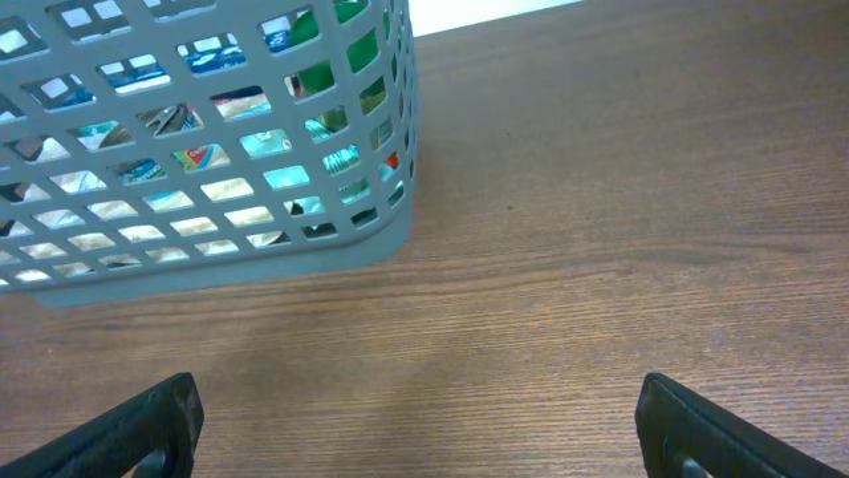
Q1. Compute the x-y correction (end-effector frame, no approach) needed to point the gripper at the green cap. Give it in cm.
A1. 2.8 to the left and 6.9 up

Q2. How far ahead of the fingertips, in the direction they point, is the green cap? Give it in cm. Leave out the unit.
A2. 15.5

